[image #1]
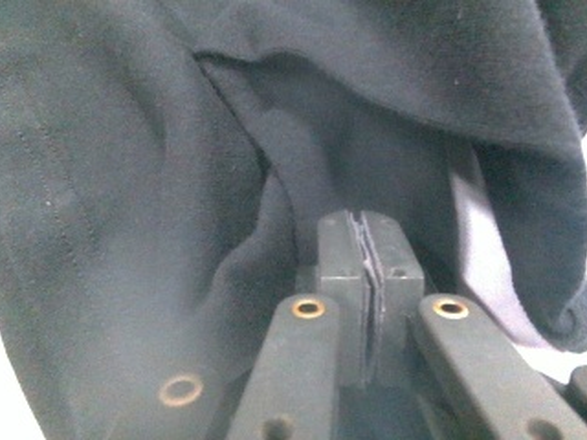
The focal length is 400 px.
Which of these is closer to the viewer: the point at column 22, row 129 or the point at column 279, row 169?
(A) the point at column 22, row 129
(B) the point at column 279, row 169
B
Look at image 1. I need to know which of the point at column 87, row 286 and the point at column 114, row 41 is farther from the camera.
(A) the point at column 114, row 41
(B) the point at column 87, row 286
A
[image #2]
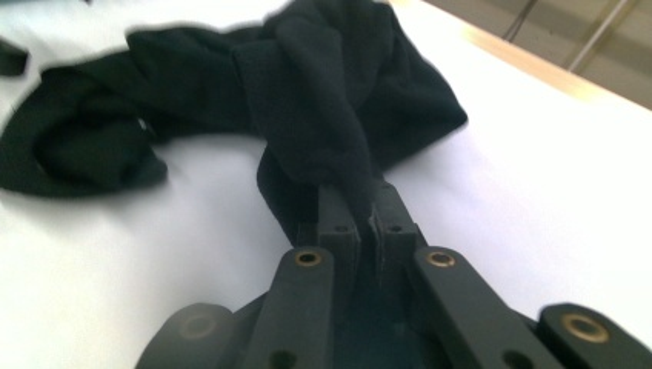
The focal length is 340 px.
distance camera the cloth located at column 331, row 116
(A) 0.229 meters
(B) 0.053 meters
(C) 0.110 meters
C
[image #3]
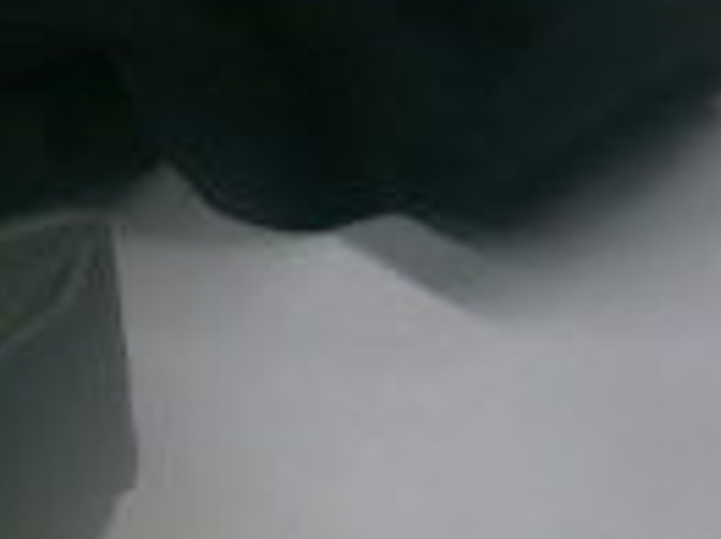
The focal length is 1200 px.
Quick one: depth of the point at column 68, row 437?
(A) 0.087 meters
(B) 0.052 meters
A
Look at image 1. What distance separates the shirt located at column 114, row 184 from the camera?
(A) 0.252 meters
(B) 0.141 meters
B
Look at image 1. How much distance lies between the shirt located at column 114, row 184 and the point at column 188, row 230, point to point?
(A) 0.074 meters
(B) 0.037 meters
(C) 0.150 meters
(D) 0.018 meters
B
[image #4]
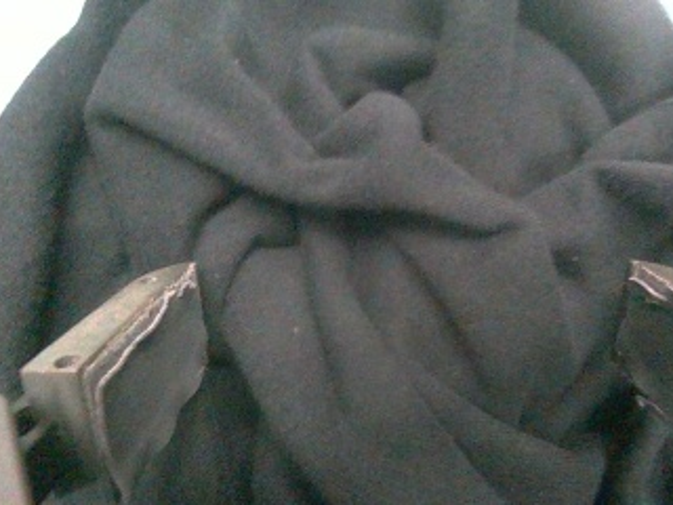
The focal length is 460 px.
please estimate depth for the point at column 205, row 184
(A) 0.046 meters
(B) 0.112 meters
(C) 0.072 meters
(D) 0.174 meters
B
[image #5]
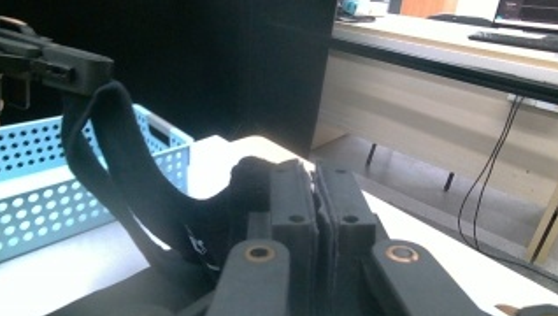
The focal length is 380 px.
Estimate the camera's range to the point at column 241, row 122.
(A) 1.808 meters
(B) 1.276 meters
A
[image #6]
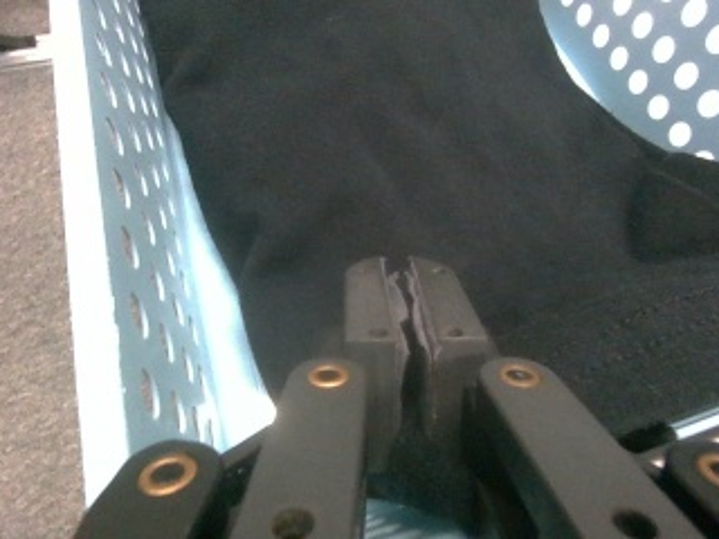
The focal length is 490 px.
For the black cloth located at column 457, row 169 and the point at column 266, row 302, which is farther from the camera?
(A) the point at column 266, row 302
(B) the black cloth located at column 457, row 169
B
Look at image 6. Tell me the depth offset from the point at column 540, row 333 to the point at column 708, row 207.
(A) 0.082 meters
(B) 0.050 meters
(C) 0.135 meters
B
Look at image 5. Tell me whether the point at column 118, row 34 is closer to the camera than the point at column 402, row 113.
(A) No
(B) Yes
B
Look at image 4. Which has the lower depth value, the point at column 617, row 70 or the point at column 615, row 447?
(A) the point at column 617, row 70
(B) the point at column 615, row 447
B
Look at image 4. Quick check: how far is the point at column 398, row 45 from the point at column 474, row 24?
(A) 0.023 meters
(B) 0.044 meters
A
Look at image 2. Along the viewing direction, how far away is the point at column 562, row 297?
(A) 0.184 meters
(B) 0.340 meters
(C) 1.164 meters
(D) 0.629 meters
A
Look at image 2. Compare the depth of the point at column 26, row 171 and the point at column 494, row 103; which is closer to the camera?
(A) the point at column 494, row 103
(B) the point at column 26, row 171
B
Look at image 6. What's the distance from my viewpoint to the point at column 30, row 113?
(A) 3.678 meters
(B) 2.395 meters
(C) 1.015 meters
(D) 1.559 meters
C
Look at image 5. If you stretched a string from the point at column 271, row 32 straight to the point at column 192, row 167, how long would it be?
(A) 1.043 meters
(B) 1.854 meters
A
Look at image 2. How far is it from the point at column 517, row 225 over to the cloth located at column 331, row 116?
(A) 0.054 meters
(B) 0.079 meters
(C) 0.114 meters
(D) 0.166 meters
D
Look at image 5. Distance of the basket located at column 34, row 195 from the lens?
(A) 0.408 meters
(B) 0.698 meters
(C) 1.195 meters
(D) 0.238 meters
A
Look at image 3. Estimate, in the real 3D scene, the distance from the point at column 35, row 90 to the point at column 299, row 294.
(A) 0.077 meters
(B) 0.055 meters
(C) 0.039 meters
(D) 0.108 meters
B
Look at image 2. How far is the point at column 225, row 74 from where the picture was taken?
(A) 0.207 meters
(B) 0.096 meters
A
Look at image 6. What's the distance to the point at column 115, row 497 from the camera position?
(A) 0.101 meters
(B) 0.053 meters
B
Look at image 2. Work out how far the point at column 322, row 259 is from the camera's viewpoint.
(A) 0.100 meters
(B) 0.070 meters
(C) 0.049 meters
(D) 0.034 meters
B
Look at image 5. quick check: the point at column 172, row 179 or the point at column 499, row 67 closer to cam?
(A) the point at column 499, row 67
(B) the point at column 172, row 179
B
